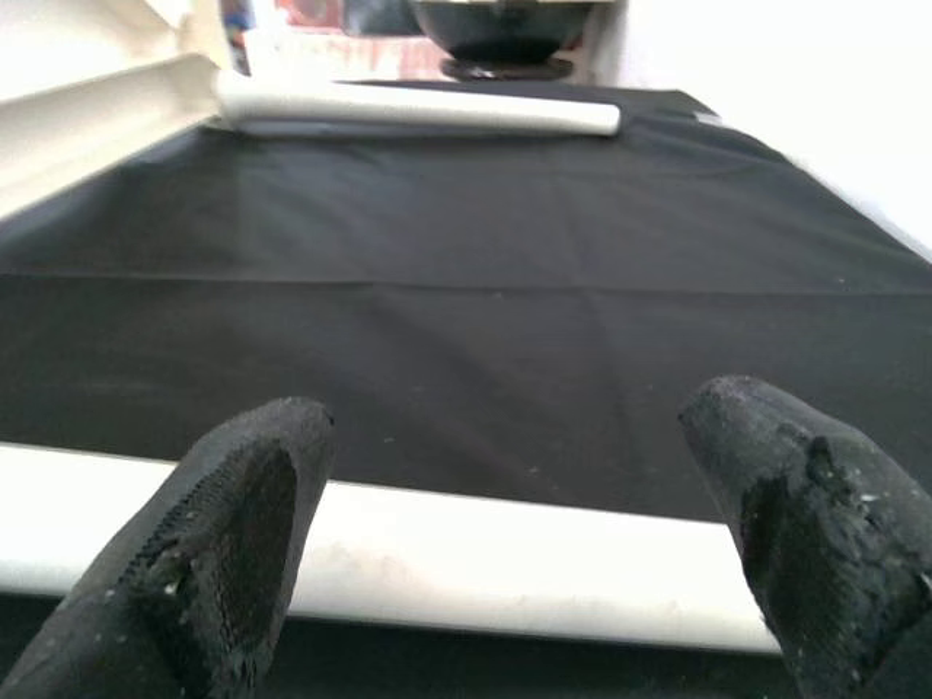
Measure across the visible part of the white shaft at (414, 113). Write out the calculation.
Actual size ~ 42.0 cm
Endpoints: (217, 97), (616, 131)
Size in pixels = sqrt((616 - 217)**2 + (131 - 97)**2) = 400 px
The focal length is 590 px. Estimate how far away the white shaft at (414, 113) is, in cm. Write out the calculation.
Distance from the camera = focal length * actual size / size in pixels = 590 * 42.0 / 400 = 62.0 cm
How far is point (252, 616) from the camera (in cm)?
7.1
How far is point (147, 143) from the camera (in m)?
0.53
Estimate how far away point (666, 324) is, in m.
0.33
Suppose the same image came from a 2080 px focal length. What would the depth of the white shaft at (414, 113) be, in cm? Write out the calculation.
Distance from the camera = focal length * actual size / size in pixels = 2080 * 42.0 / 400 = 218.4 cm
